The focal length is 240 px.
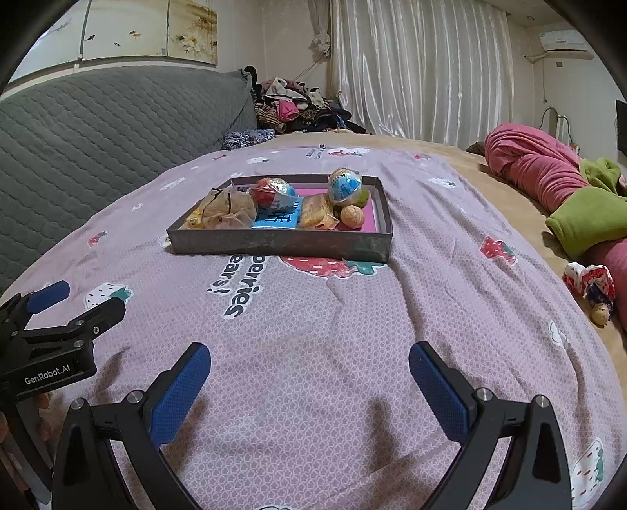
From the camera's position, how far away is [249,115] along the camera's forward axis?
56.14 inches

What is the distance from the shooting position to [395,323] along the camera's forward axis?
0.590 ft

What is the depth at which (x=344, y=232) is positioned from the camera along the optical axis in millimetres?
258

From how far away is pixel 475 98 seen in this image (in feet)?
5.441

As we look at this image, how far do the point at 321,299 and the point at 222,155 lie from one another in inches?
35.06

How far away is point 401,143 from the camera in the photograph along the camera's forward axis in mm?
1080

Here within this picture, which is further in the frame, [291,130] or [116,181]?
[291,130]

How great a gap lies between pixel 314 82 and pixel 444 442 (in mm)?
2899

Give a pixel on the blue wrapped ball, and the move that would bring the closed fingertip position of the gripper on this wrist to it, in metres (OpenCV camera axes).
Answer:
(345, 185), offset (0.044, -0.154, 0.174)

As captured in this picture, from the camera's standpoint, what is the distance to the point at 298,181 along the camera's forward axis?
0.456 metres

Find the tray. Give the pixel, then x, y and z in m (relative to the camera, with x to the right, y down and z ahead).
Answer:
(281, 242), at (-0.034, -0.037, 0.277)

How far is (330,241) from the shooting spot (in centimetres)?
26.6

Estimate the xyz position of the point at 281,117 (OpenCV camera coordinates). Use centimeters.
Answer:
(-21.3, -115.7, 150.0)

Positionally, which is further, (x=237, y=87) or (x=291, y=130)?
(x=291, y=130)

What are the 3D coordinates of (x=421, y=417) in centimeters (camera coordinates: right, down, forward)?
(6.7, 8.7, 11.7)

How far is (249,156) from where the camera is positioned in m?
0.743

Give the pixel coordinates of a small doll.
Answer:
[592, 287]

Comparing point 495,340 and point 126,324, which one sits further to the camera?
point 126,324

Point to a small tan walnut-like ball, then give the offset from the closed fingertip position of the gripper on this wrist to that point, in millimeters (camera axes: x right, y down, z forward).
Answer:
(352,215), offset (52, -112, 175)

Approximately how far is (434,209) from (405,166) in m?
0.276

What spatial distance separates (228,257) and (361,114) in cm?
244.6
